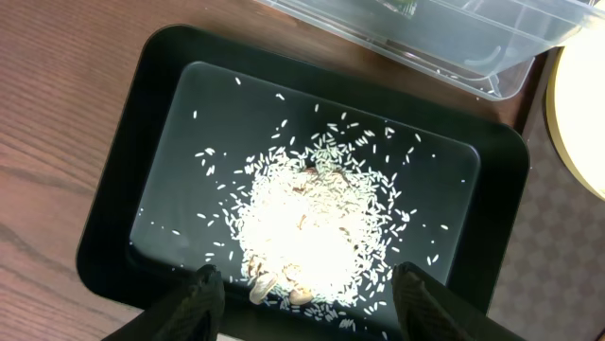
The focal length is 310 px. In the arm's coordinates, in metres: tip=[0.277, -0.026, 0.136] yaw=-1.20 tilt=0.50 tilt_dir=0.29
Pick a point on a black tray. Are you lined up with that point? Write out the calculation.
Black tray: at (460, 179)
Where the gripper would land: (295, 223)
Gap right in the picture ≈ 0.130 m
Gap up in the picture ≈ 0.034 m
Picture right, in the arm's axes = (cos(yaw), sin(yaw)) = (cos(-1.20), sin(-1.20)) = (0.362, -0.932)
Picture up, in the arm's axes = (-sin(yaw), cos(yaw)) = (0.932, 0.362)
Move = gap right × picture right + gap up × picture up = 0.130 × (0.362, -0.932) + 0.034 × (0.932, 0.362) = (0.079, -0.109) m
Target = tip + move = (0.277, -0.026) + (0.079, -0.109) = (0.356, -0.135) m
Distance to move = √(0.079² + (-0.109)²) = 0.135 m
Lined up (within 0.02 m)? 0.135 ≥ 0.02, so no
